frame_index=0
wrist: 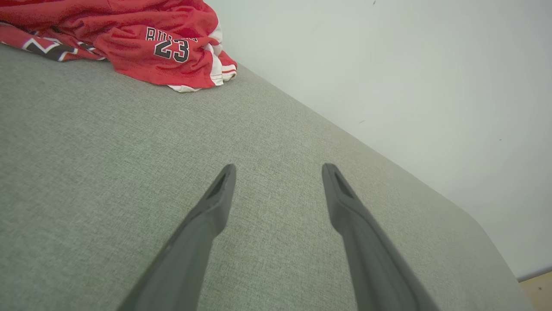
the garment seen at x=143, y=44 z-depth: 22cm
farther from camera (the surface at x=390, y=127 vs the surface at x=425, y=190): The surface at x=390, y=127
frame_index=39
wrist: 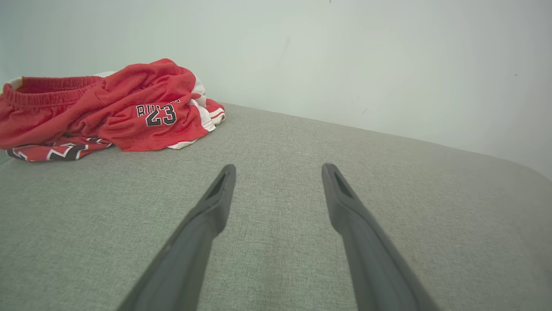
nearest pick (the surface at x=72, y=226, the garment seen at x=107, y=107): The surface at x=72, y=226
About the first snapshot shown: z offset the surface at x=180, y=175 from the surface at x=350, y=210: 11cm
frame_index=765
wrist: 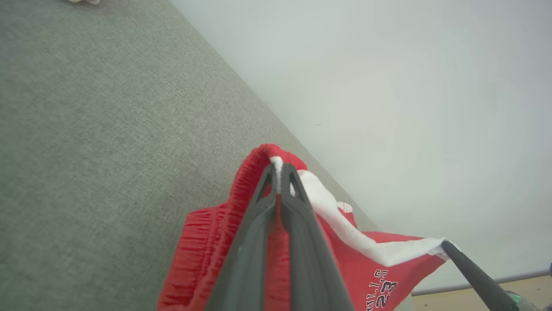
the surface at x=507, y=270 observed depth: 87cm
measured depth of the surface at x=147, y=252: 12cm
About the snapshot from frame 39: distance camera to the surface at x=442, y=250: 23cm
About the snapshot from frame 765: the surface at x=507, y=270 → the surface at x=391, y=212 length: 73cm
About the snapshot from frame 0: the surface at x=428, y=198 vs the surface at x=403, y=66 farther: The surface at x=403, y=66
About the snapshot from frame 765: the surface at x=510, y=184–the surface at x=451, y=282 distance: 64cm
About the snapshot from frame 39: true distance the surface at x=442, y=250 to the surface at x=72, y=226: 39cm
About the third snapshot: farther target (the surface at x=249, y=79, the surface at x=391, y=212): The surface at x=391, y=212
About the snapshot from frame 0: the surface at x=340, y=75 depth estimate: 58cm
